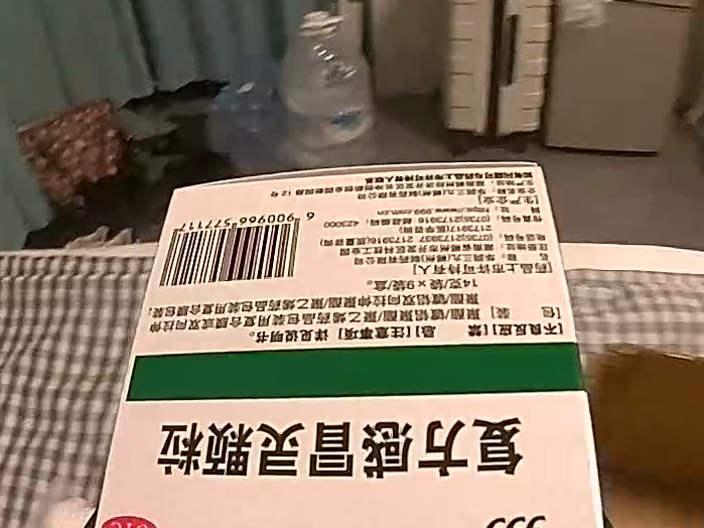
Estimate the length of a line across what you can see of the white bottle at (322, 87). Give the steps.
Physical span ≈ 23.7 cm
Endpoints: (280, 91), (371, 84)
Span in the image = sqrt((371 - 280)^2 + (91 - 84)^2) = 91 px
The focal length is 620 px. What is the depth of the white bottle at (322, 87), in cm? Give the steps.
Depth = focal length * physical span / span in the image = 620 * 23.7 / 91 = 161.5 cm
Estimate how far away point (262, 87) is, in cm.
165.0
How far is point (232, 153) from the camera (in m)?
1.69
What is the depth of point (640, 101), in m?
1.58
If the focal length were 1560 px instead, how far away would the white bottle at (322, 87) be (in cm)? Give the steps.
Depth = focal length * physical span / span in the image = 1560 * 23.7 / 91 = 406.3 cm
